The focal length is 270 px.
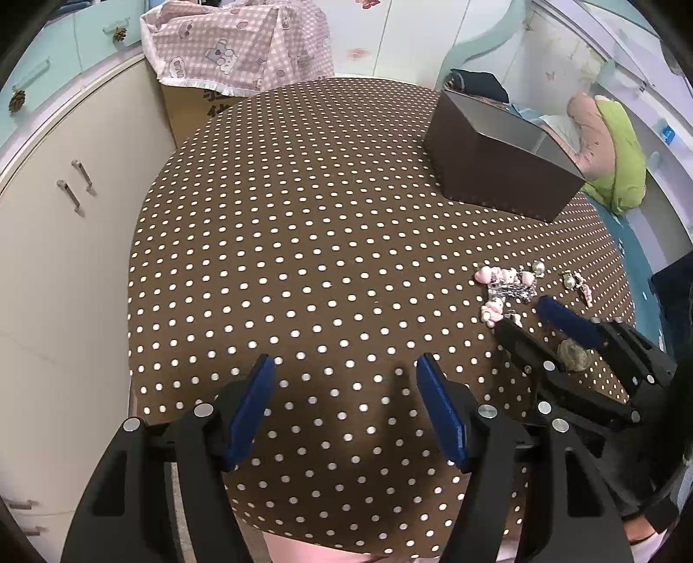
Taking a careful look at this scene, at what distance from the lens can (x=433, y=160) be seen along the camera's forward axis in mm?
223

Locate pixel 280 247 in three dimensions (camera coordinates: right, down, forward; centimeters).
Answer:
(-4.2, -2.7, 16.4)

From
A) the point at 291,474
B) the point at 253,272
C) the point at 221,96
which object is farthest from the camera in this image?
the point at 221,96

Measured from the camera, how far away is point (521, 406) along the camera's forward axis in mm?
133

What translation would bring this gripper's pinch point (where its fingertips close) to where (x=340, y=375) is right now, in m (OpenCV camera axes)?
(-0.004, 0.009, 0.002)

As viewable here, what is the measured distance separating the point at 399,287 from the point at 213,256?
11.9cm

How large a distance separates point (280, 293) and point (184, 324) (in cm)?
6.1

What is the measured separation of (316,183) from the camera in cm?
19.5

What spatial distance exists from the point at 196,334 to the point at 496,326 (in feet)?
0.59

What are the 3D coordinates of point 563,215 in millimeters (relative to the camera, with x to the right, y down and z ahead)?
(260, -91, 237)

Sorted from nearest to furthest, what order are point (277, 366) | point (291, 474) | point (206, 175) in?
point (291, 474), point (277, 366), point (206, 175)

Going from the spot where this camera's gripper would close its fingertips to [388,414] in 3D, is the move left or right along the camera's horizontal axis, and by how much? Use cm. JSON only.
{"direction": "right", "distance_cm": 2.1}

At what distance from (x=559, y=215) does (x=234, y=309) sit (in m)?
0.34

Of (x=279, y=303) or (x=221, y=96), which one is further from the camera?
(x=221, y=96)

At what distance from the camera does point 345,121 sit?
0.823ft

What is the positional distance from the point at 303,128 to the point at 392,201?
132 millimetres

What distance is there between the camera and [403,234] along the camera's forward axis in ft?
0.60

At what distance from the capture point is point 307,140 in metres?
0.22

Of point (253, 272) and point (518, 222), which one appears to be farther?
point (518, 222)

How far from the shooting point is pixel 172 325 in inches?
5.18

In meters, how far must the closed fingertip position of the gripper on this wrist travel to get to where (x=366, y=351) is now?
0.01

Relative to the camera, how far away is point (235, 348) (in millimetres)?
132

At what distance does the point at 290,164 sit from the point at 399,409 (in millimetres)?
198

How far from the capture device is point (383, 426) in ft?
0.40

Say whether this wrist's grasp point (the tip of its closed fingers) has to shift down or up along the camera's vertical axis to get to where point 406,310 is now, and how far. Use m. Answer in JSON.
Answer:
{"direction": "up", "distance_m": 0.023}

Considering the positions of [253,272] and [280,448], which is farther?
[253,272]

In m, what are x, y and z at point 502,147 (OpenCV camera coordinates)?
(0.114, -0.105, 0.153)
